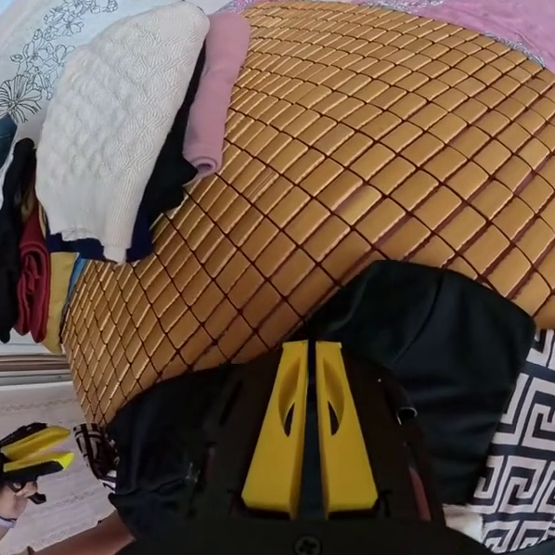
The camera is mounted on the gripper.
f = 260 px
Operator: The point at (509, 452) is how far from the camera? No need to be exact.
Robot: ~11 cm
Operator: Is the point at (398, 235) further back in the scene than the point at (535, 335)?
Robot: yes
Operator: Which is closer to where the photo was taken from, the point at (151, 145) or the point at (133, 284)?
Robot: the point at (151, 145)
Operator: Let me check the distance from the point at (133, 284) to the point at (151, 145). No need to be exact.
Robot: ~19 cm
Operator: Estimate the camera's range to the point at (393, 179). No need to be exact.
Robot: ~22 cm
